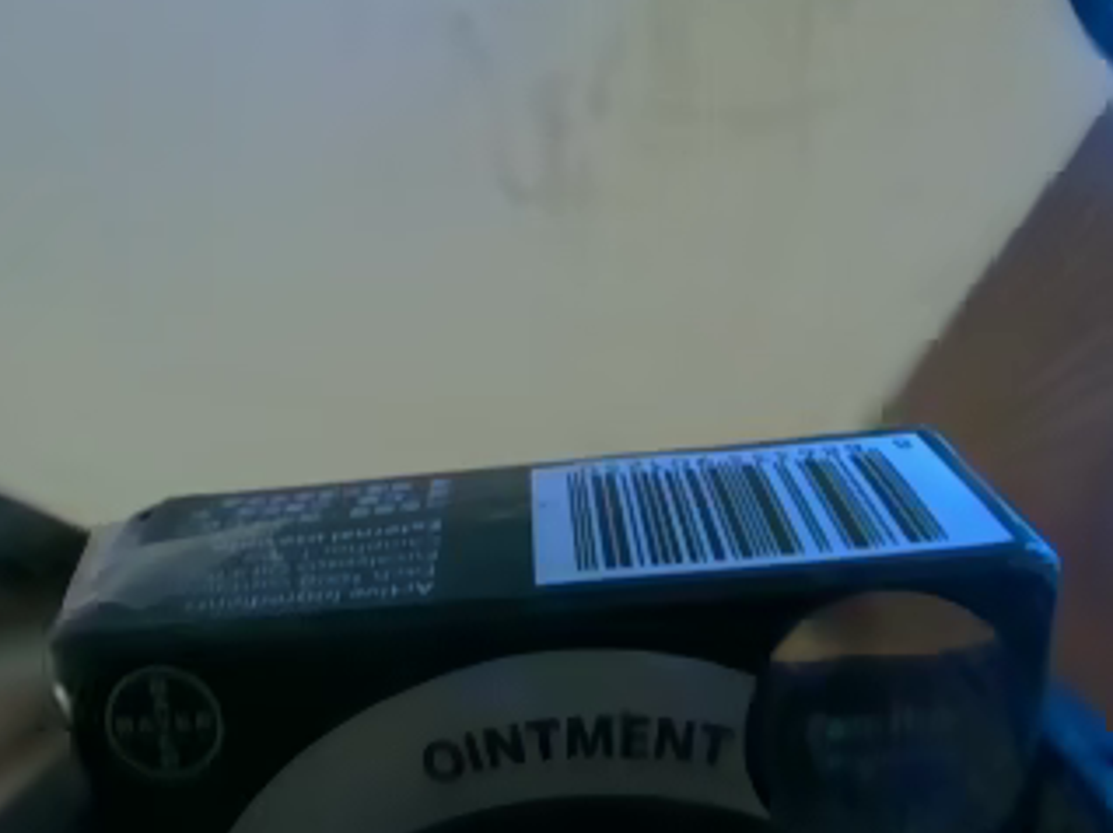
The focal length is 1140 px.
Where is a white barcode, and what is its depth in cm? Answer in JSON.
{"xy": [820, 498], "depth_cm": 8.0}
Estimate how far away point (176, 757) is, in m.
0.073
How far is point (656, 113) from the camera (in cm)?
23.9
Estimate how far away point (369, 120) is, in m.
0.227
